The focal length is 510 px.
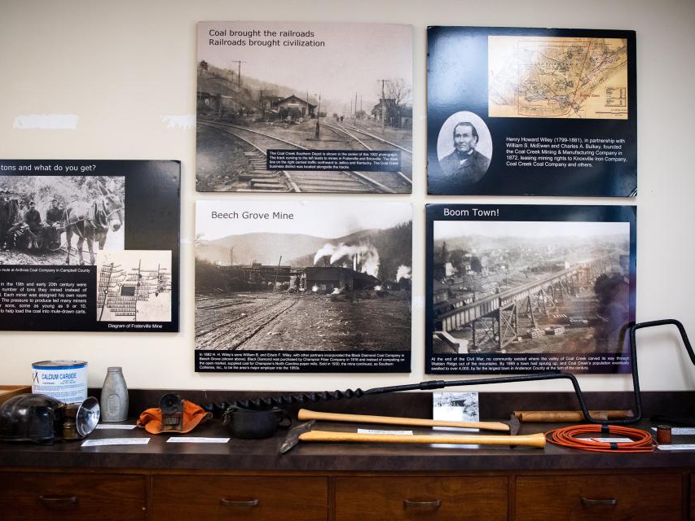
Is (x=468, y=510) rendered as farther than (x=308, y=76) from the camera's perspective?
No

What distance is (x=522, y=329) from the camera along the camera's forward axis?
8.05ft

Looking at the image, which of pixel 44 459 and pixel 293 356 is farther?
pixel 293 356

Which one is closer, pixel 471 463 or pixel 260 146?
pixel 471 463

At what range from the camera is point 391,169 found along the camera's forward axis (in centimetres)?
247

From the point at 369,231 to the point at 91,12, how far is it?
1716mm

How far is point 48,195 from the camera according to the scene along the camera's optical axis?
98.1 inches

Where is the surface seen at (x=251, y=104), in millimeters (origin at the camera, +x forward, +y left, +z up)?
(2472, 461, 749)

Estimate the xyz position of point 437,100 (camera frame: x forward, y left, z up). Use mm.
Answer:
(2471, -437, 773)

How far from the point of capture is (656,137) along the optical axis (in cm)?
250

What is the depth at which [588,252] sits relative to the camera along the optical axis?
2457 mm

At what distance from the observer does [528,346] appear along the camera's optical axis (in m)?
2.45

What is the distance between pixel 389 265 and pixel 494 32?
124 cm

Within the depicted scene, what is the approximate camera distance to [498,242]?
246 cm

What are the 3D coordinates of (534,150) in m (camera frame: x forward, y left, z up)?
(2.46, -0.90, 0.53)

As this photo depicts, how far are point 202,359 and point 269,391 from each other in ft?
1.16

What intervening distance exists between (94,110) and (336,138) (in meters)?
1.18

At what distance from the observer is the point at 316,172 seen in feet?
8.10

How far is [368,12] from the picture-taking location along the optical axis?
249cm

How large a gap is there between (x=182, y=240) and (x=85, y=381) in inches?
30.3

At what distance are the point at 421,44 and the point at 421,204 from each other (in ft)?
2.57
